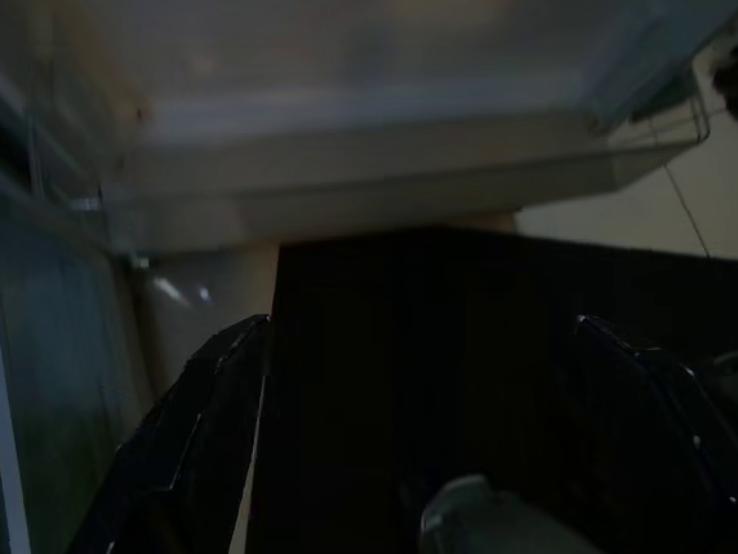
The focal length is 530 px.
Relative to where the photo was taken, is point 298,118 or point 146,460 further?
point 298,118

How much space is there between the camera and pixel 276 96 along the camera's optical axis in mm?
422

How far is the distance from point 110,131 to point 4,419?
21.9 cm

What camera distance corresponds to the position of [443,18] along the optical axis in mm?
382

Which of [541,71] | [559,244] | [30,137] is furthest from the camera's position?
[559,244]

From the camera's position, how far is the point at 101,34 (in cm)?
33.6

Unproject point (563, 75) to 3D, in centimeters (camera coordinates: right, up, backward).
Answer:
(17.8, 18.4, -46.5)

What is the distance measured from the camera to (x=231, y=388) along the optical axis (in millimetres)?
88

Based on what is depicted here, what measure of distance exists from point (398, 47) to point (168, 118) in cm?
18.6

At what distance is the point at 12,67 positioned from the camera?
305 millimetres

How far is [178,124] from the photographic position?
0.410 m

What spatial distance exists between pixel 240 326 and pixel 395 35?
13.58 inches

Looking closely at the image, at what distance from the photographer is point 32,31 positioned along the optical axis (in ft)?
1.005

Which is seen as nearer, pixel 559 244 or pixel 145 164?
pixel 145 164

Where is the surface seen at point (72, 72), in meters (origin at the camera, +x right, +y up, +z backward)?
(-0.190, 0.132, -0.342)

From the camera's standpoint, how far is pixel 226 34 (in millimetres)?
361

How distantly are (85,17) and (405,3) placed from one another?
0.205m

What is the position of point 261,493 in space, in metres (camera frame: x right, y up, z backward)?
(-0.126, -0.257, -0.635)

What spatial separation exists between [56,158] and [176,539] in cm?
35.1

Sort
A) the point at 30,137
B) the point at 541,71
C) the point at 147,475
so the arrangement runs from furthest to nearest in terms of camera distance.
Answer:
the point at 541,71 → the point at 30,137 → the point at 147,475

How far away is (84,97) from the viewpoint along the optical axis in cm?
35.7

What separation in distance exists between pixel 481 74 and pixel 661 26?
0.140 metres
